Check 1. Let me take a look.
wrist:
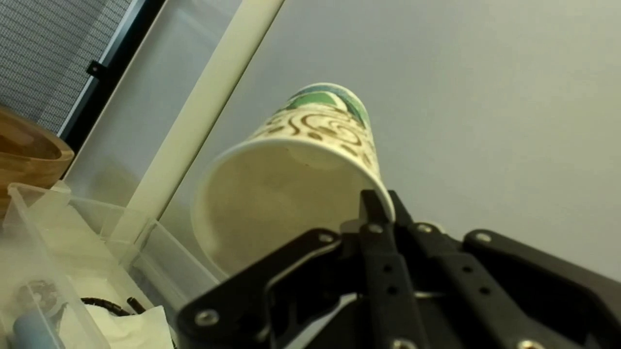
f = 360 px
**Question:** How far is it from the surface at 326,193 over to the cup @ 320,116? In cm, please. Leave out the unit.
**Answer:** 5.6

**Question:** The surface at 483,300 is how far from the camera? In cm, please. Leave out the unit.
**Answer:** 8.4

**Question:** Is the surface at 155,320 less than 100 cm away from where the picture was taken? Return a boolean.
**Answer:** true

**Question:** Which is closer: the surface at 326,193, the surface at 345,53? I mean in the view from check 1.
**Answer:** surface at 326,193

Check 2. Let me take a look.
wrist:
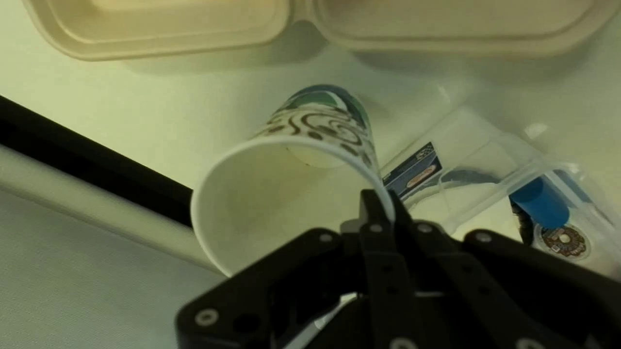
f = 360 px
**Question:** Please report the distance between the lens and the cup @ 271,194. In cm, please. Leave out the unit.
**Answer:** 21.3

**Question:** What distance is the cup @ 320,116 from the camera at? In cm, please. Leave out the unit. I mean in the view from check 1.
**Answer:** 17.0

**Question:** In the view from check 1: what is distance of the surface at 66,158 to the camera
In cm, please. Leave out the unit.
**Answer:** 52.3

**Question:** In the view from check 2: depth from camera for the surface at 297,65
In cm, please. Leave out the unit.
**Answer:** 25.5

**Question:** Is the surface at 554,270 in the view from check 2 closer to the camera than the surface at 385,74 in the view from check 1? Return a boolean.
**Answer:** true

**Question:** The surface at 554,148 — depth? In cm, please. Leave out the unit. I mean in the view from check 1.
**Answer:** 42.8

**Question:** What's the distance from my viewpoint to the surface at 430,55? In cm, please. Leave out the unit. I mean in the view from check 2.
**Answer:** 25.9

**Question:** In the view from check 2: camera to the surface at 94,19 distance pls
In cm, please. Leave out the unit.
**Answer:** 21.5

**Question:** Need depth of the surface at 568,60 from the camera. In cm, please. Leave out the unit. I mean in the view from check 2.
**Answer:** 26.9

